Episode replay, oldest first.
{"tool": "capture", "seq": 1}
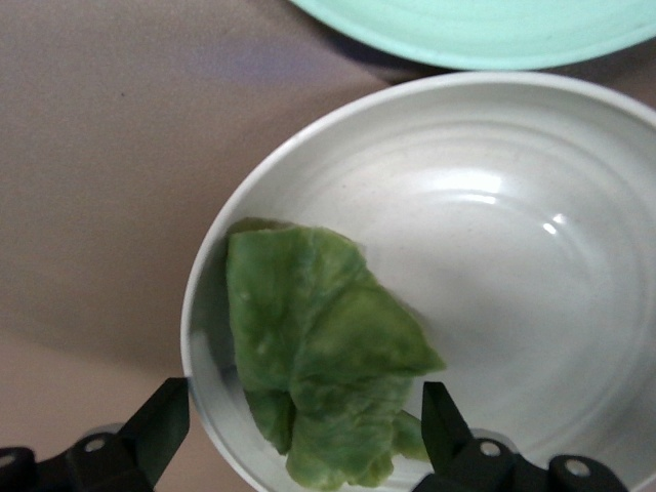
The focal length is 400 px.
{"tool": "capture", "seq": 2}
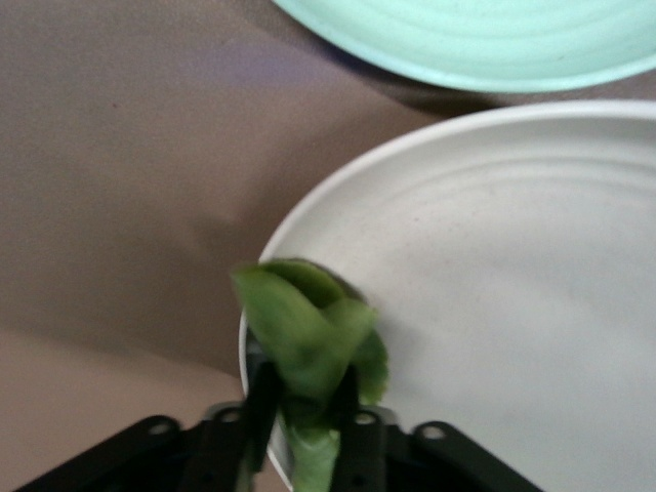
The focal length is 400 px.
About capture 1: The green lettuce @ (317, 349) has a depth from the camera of 133 mm.
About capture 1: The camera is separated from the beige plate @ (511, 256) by 147 mm.
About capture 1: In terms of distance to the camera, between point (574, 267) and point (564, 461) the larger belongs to point (574, 267).
